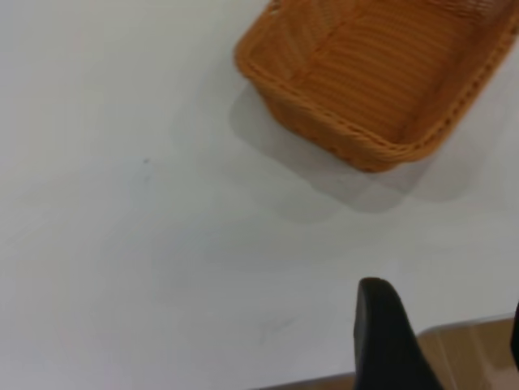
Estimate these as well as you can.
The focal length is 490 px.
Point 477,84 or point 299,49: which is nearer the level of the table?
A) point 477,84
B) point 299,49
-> B
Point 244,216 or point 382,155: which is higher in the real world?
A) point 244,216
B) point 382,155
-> B
